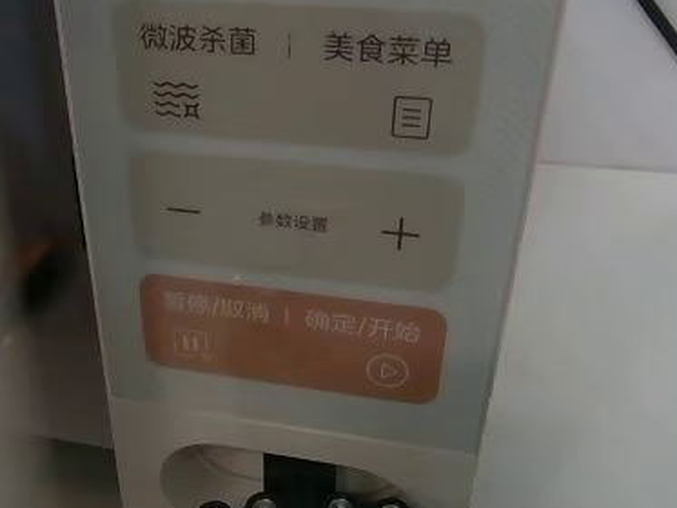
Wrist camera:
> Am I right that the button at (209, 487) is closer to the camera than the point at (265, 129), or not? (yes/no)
no
